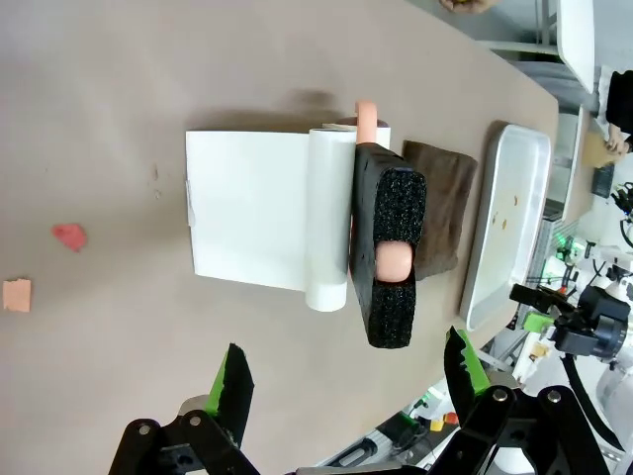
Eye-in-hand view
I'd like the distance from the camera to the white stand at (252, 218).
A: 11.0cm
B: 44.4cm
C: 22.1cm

C

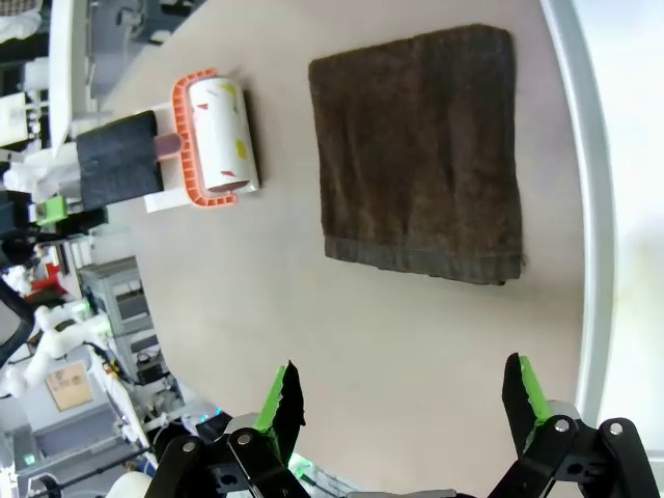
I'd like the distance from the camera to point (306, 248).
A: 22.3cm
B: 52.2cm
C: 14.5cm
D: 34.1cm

D

